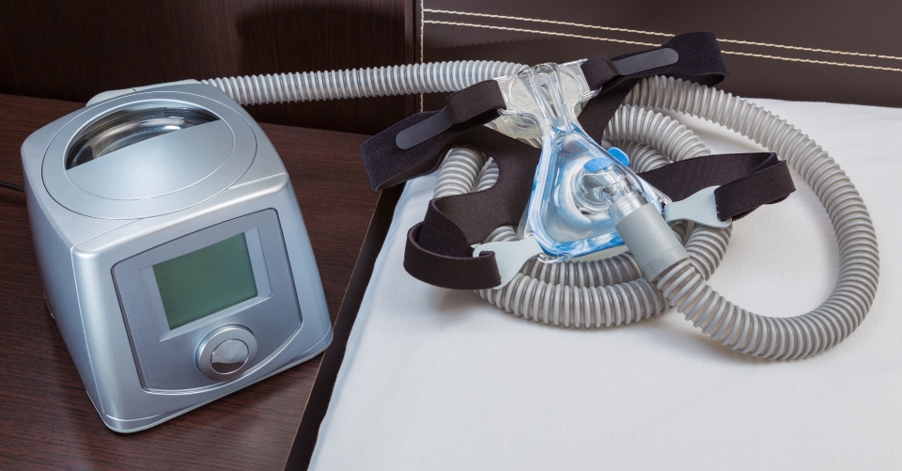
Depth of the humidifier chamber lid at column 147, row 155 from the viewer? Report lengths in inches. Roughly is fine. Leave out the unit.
24
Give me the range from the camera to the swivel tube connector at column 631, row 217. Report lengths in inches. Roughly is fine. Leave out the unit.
24
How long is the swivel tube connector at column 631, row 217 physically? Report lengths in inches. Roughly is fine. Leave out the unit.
4
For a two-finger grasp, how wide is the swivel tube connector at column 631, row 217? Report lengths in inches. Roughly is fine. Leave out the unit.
1
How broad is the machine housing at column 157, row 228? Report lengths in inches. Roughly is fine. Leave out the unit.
7
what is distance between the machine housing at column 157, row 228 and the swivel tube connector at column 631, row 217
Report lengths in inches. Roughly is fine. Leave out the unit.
12
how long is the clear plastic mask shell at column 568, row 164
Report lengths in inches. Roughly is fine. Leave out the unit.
6
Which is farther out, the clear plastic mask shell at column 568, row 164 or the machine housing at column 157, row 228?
clear plastic mask shell
